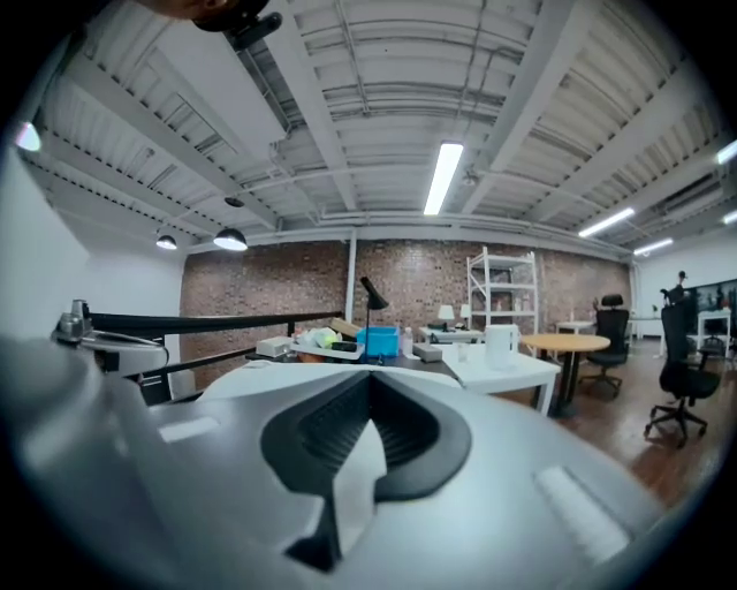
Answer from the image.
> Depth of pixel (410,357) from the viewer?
1.083 m.
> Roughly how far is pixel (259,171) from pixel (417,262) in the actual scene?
3.023 m.
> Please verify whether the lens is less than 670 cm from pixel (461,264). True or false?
True.
